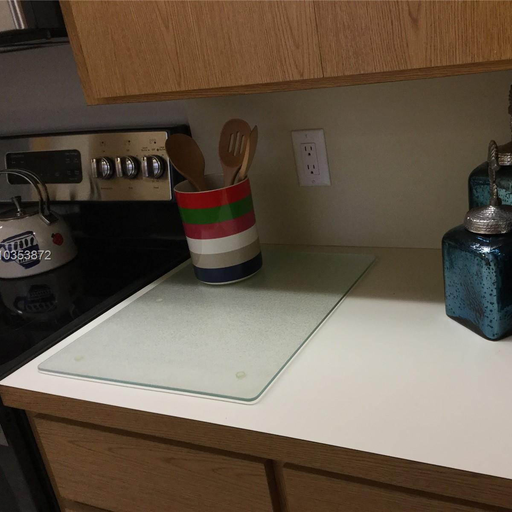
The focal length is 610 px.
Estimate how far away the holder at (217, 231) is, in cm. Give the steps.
Opposite edges: (211, 189), (226, 284)
Actual span ≈ 18.9 cm
Span in pixels = √((226 - 211)² + (284 - 189)²) = 96 px
Depth = focal length · actual span / span in pixels = 610 · 18.9 / 96 = 120.1 cm
